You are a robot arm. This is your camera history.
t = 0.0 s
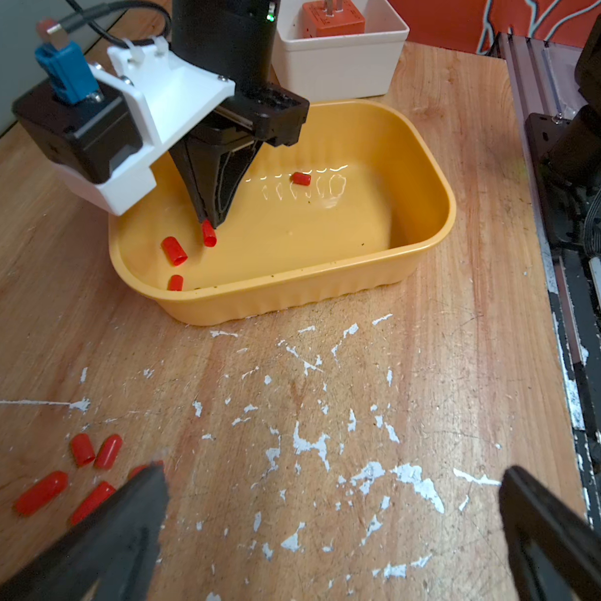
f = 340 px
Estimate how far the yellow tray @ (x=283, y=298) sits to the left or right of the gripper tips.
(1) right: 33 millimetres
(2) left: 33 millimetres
(2)
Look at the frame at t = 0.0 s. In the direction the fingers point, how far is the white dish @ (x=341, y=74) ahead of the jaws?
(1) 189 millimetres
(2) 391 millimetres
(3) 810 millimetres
(2)
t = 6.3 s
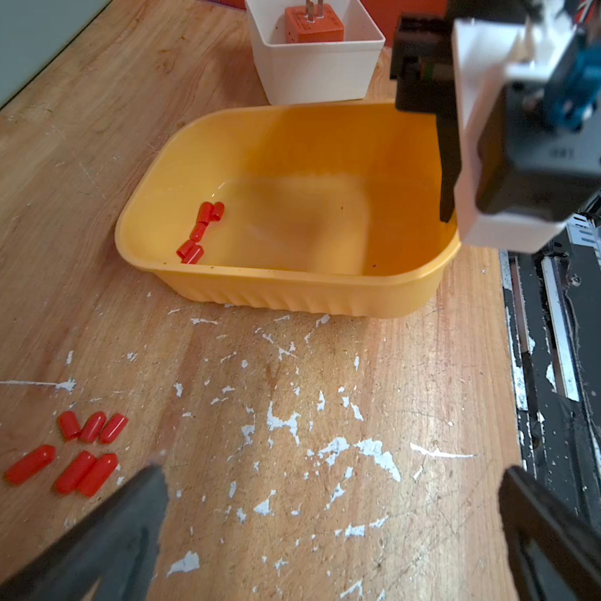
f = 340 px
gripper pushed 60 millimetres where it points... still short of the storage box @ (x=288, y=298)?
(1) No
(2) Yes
(2)
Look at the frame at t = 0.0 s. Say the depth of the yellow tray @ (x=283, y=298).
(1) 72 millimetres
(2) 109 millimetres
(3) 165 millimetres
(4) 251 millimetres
(4)
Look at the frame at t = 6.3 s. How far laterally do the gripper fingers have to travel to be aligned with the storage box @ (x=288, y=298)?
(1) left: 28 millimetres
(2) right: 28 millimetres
(1)
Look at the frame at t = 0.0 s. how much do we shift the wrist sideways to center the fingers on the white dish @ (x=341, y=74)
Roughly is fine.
Right: 17 millimetres
